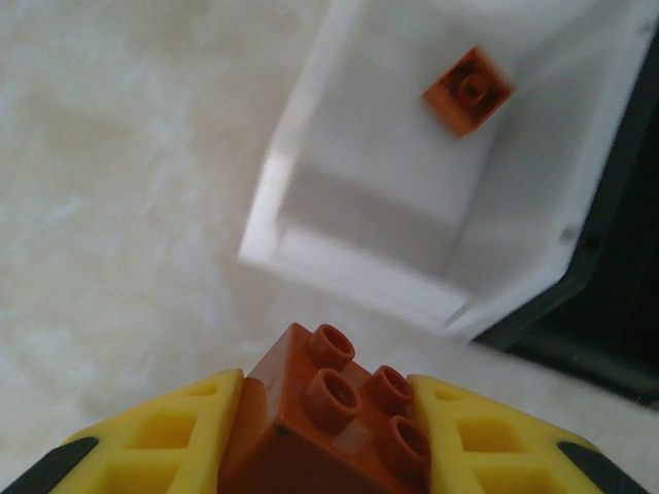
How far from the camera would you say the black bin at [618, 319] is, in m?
0.245
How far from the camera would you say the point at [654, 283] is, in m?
0.241
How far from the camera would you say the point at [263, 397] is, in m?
0.070
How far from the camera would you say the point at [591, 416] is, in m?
0.248
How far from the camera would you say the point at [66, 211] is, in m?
0.204
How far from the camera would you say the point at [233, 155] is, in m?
0.215
